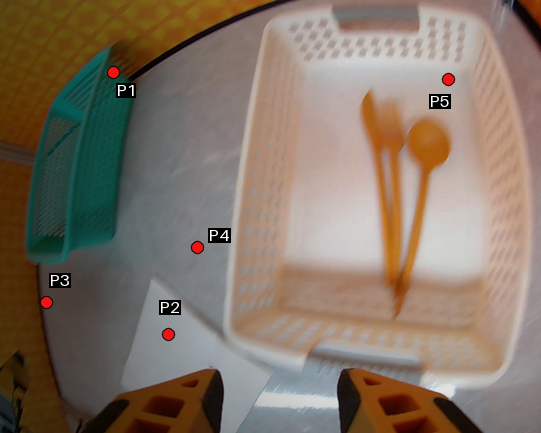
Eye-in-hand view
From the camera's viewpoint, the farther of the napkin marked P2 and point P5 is the napkin marked P2.
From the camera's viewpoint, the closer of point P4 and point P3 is point P4.
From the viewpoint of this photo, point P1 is 34.3 centimetres away.
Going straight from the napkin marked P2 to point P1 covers 41.2 centimetres.
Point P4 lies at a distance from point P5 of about 33.6 centimetres.
